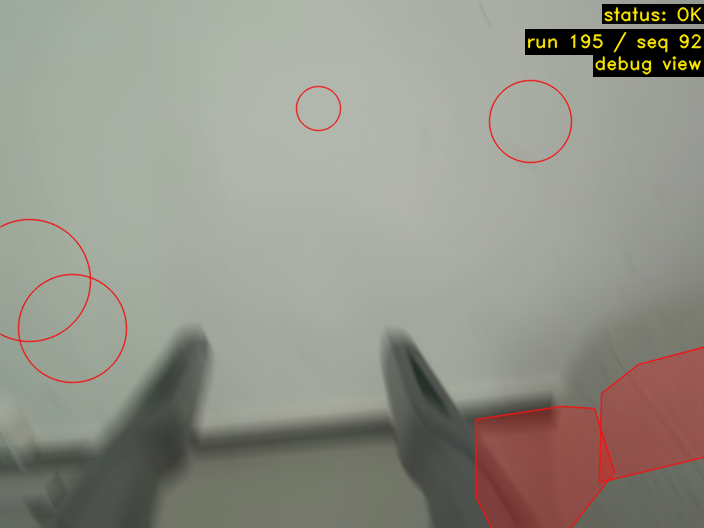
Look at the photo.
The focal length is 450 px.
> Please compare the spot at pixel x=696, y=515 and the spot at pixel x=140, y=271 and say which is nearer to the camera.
the spot at pixel x=696, y=515
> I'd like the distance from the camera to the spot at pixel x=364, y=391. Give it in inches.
around 29.4 inches
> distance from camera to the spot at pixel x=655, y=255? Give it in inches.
around 24.6 inches
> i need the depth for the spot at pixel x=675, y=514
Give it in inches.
around 10.4 inches
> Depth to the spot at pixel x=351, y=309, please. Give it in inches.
around 27.1 inches
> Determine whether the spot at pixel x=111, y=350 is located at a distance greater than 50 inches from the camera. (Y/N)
N
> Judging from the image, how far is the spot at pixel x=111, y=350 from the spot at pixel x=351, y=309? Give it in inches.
around 17.7 inches
